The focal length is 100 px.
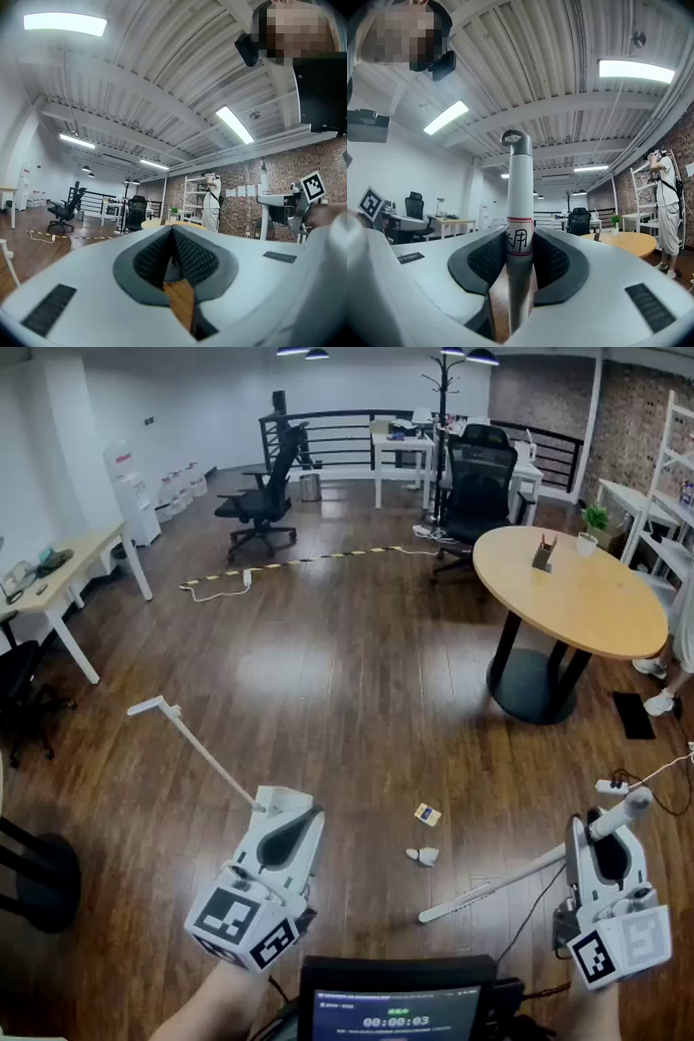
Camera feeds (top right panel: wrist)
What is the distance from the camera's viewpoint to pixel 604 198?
16.523ft

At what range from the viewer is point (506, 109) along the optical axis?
85.58 inches

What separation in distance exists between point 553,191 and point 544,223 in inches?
87.40

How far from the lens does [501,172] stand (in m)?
6.538

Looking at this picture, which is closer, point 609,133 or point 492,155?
point 609,133

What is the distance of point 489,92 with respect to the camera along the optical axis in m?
1.710

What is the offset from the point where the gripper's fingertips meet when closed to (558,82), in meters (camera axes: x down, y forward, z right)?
(-1.748, 1.343, 0.723)

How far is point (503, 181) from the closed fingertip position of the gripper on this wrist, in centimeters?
678.6

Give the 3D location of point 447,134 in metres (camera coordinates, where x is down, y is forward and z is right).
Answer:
(-1.322, 2.921, -2.514)

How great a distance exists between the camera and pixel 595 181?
5803 mm

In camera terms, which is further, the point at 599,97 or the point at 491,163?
the point at 491,163

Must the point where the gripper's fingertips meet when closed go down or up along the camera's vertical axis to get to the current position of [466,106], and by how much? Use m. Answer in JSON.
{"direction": "up", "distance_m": 1.113}

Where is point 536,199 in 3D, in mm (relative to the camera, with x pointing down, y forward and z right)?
(1751, 6877, 1092)

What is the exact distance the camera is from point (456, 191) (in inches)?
139.72

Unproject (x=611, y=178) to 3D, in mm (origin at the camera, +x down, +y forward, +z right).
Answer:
(302, 4488, 4906)

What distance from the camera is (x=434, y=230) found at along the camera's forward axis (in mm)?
1940

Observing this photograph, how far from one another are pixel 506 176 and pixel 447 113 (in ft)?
12.245

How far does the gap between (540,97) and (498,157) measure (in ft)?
8.705

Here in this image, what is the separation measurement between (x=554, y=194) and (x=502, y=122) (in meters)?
5.812

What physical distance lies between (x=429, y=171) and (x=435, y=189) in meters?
0.619

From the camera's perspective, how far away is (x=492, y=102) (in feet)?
6.395

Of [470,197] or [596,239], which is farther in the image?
[470,197]

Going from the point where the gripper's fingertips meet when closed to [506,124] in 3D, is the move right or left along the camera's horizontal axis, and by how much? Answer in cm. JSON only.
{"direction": "left", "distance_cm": 32.9}

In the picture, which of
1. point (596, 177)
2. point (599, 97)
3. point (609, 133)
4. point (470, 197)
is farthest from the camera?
point (596, 177)

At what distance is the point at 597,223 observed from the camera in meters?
2.513

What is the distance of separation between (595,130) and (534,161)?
2899 millimetres

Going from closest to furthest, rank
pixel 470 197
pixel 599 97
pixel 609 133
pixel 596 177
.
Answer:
pixel 599 97 < pixel 609 133 < pixel 470 197 < pixel 596 177
